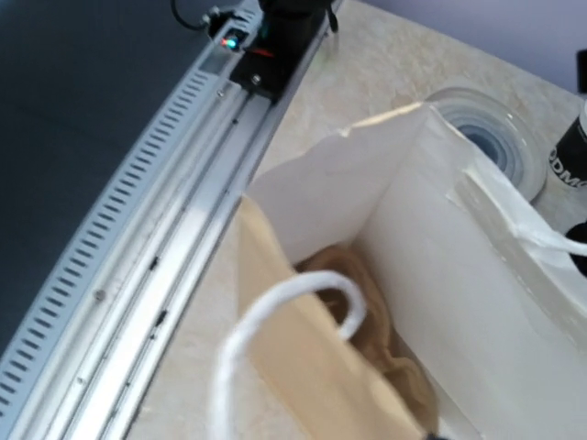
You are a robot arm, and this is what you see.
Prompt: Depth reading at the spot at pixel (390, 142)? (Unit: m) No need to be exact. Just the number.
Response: 0.24

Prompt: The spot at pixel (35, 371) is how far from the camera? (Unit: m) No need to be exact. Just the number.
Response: 0.37

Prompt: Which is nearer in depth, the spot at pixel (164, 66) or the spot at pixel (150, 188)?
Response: spot at pixel (150, 188)

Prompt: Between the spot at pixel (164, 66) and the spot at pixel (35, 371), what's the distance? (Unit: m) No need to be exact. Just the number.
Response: 0.38

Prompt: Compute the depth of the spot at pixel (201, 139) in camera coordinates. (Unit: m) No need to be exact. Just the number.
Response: 0.51

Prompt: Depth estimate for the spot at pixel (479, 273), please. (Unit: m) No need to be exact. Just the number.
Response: 0.27

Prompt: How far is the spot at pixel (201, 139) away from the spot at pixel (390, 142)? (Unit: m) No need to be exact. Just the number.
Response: 0.31

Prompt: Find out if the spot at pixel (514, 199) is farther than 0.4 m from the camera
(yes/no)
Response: no

